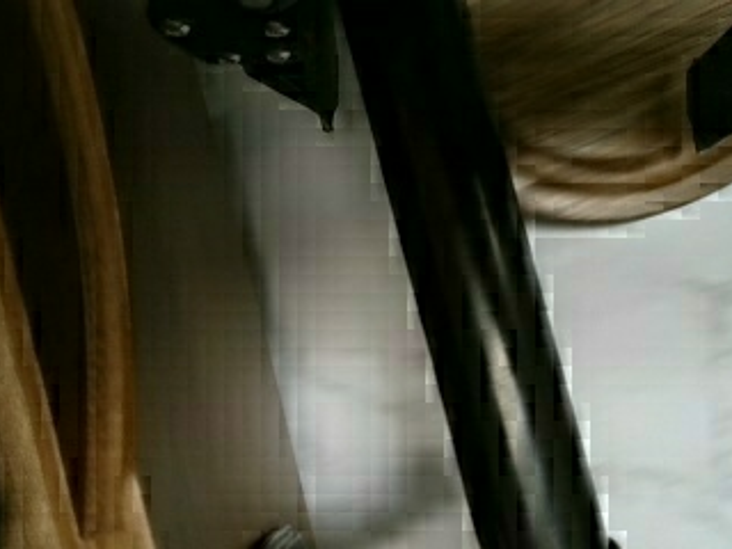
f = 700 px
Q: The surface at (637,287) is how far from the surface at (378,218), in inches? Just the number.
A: 2.9
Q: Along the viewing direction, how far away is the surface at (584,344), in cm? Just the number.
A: 19.5
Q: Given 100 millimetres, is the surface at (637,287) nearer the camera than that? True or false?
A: false
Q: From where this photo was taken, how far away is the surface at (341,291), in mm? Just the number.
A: 200
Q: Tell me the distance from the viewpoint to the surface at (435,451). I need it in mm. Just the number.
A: 198
